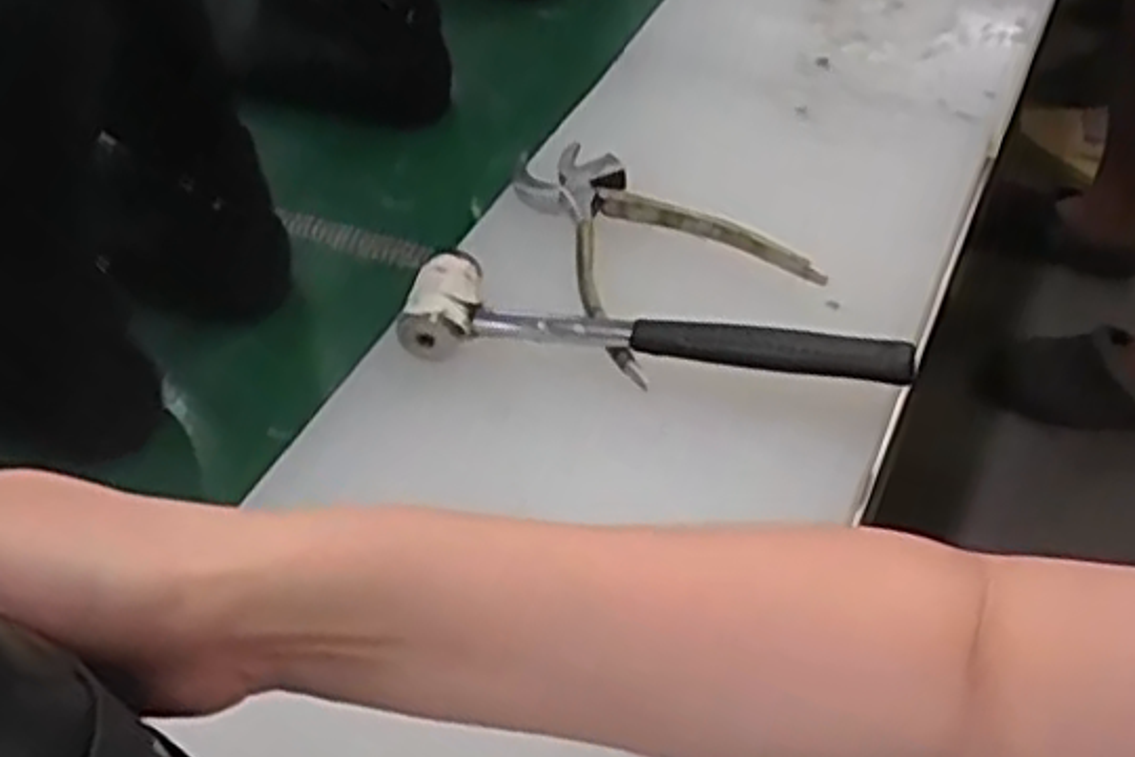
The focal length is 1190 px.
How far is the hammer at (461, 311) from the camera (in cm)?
56.3
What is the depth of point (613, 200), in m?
0.620
